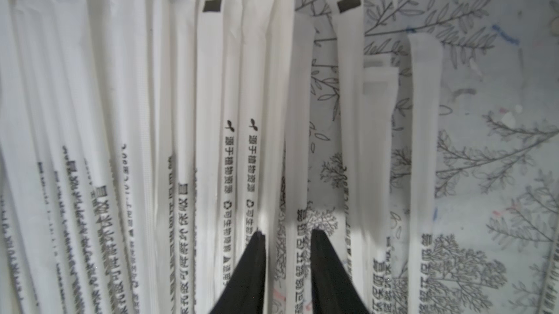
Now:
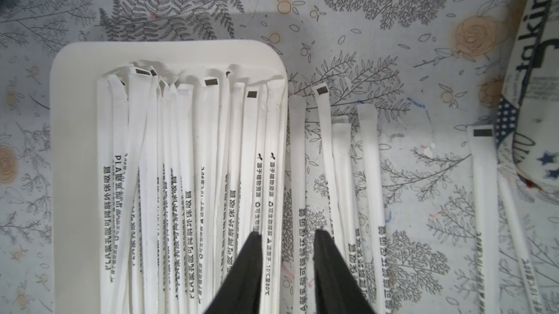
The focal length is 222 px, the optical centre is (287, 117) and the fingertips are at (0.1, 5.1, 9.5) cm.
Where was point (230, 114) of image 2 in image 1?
[170, 44]
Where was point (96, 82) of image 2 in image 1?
out of view
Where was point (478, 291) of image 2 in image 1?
[540, 307]
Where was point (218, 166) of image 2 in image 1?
[154, 142]
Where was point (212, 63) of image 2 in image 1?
out of view
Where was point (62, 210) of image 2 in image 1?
out of view
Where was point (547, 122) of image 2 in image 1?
out of view
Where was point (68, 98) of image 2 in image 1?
out of view
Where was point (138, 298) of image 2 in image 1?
out of view
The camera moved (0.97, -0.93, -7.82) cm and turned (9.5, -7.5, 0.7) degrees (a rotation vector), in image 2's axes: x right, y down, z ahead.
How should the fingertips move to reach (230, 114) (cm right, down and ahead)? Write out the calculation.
In image 1: (170, 44)
Lens distortion: small, but non-square pixels can throw off triangulation
Depth by eye ≈ 18.1 cm
Right of the camera = (x − centre x) × depth / focal length = (230 − 287) × 18.1 / 222 = -4.6 cm
Down from the camera = (y − centre y) × depth / focal length = (114 − 117) × 18.1 / 222 = -0.2 cm
From the fingertips = (right, down, depth) − fingertips = (-4.6, -0.2, 18.1) − (0.1, 5.1, 9.5) = (-4.7, -5.3, 8.6) cm
Between the fingers? no
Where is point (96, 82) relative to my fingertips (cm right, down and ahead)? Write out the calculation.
In image 1: out of view, so can't triangulate
Depth by eye ≈ 19.4 cm
Right of the camera ≈ -16.8 cm
Down from the camera ≈ -2.9 cm
From the fingertips = (right, down, depth) − fingertips = (-16.8, -2.9, 19.4) − (0.1, 5.1, 9.5) = (-16.9, -8.0, 9.9) cm
Between the fingers? no
